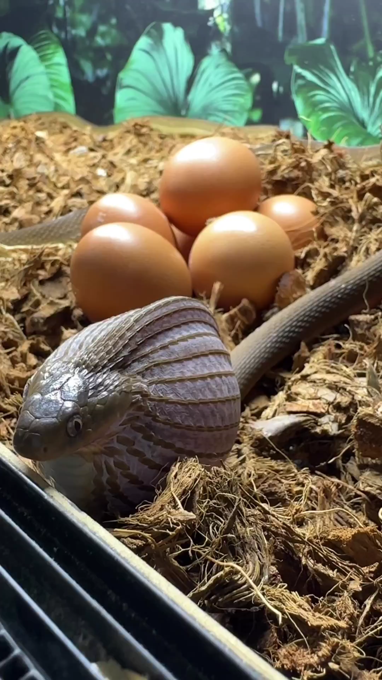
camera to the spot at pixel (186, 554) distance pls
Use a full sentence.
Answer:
The distance between the lens and the spot at pixel (186, 554) is 30.2 centimetres.
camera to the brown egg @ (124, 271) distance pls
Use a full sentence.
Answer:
The distance between the lens and the brown egg @ (124, 271) is 43.2 centimetres.
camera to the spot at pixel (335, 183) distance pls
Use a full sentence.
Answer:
The distance between the lens and the spot at pixel (335, 183) is 54.6 centimetres.
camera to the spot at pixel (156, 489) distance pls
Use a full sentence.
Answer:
The distance between the lens and the spot at pixel (156, 489) is 31.2 centimetres.
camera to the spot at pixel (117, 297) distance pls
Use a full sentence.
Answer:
The distance between the lens and the spot at pixel (117, 297) is 43.7 centimetres.
